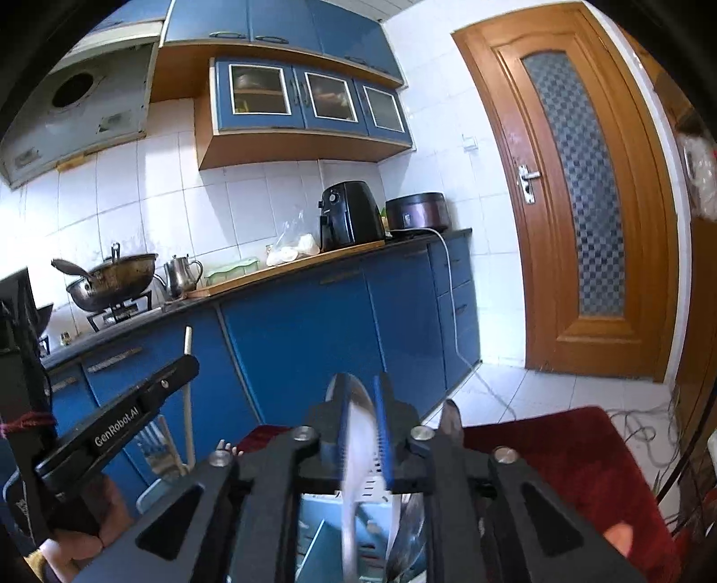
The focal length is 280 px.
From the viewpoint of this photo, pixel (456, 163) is 125 cm away.
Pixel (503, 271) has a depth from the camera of 127 cm.
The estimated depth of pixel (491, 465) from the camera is 6 cm.
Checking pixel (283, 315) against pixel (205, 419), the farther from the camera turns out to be pixel (283, 315).
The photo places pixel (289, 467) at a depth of 7 cm.
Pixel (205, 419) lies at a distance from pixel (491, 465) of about 68 cm.
